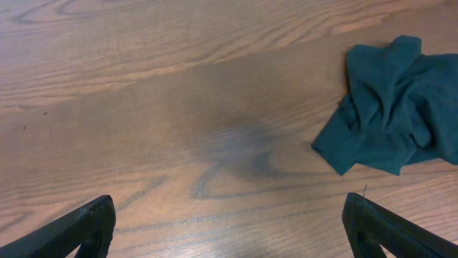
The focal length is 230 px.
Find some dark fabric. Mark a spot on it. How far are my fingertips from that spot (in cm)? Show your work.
Where the fingertips would meet: pixel (226, 213), depth ~ 9.5 cm
Dark fabric: pixel (390, 130), depth ~ 29.3 cm
Ahead = object depth - fingertip depth = 29.3 - 9.5 = 19.8 cm
Right of the fingertips ~ 20.8 cm
Down from the fingertips ~ -3.2 cm
Total distance = sqrt(ahead**2 + right**2 + down**2) = sqrt(19.8**2 + 20.8**2 + (-3.2)**2) = 28.9 cm
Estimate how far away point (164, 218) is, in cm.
31.0
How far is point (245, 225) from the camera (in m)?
0.300
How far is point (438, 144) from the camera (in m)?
0.280
